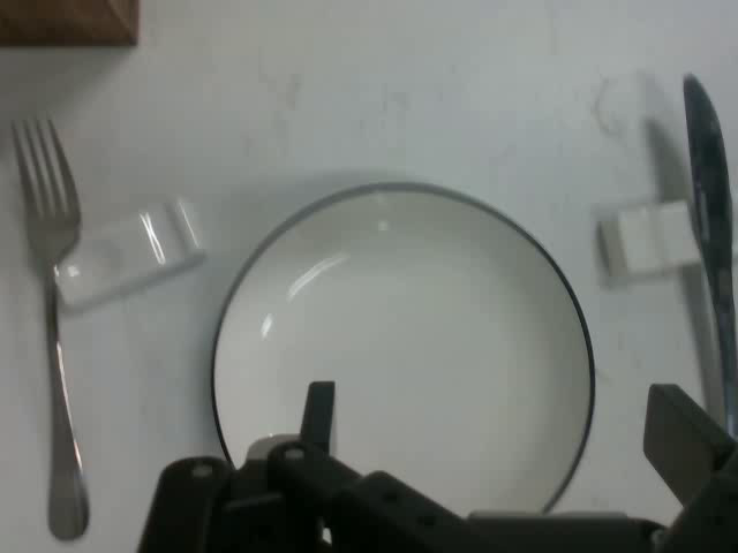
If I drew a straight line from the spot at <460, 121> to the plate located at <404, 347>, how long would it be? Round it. 13 cm
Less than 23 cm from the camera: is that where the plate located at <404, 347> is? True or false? false
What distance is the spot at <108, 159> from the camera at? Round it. 39 cm
